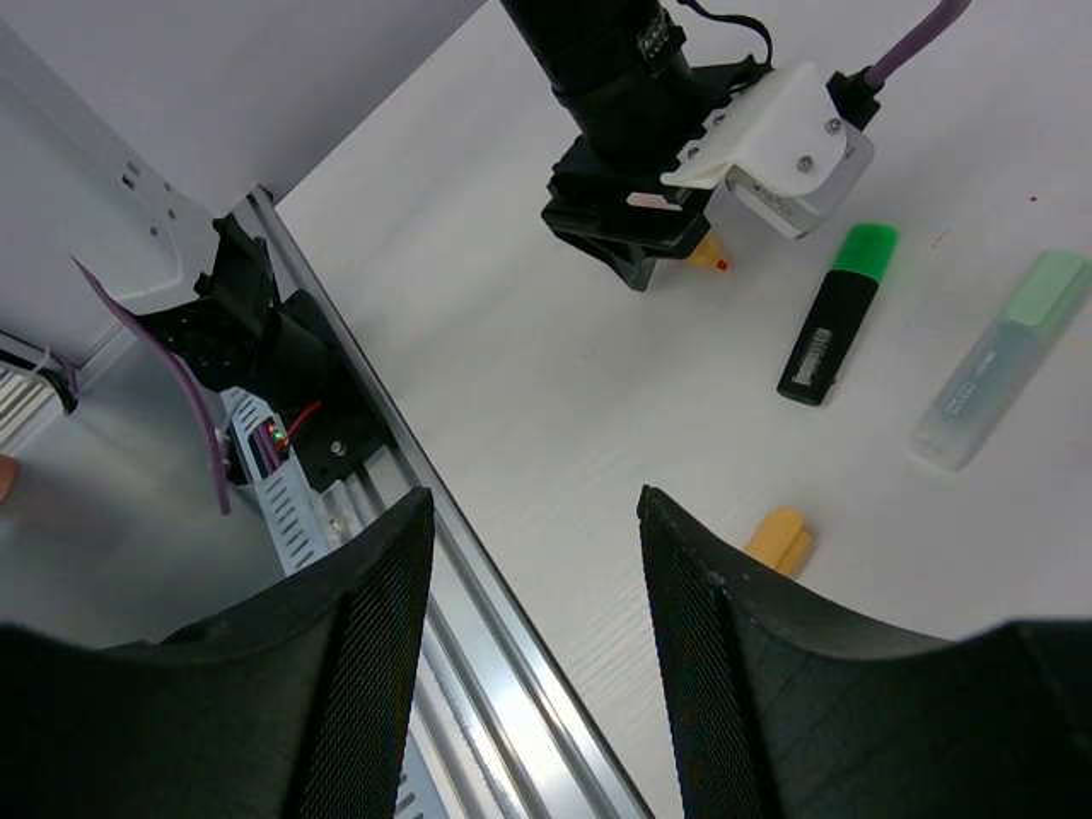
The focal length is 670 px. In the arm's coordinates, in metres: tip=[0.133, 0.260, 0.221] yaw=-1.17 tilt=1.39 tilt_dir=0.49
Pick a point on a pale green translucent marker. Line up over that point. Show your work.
Pale green translucent marker: at (1048, 297)
Spot straight below the gripper: (735, 645)
Error right in the picture ~ 0.165 m
Error up in the picture ~ 0.134 m
Picture right, in the arm's axes = (cos(yaw), sin(yaw)) = (cos(-1.17), sin(-1.17)) = (0.390, -0.921)
Picture up, in the arm's axes = (-sin(yaw), cos(yaw)) = (0.921, 0.390)
Move = error right * picture right + error up * picture up = 0.165 * (0.390, -0.921) + 0.134 * (0.921, 0.390) = (0.188, -0.100) m
New position = tip + move = (0.133, 0.260) + (0.188, -0.100) = (0.321, 0.160) m
Distance to move = sqrt(0.188**2 + (-0.100)**2) = 0.213 m
Lined up already (within 0.02 m)? 0.213 >= 0.02, so no
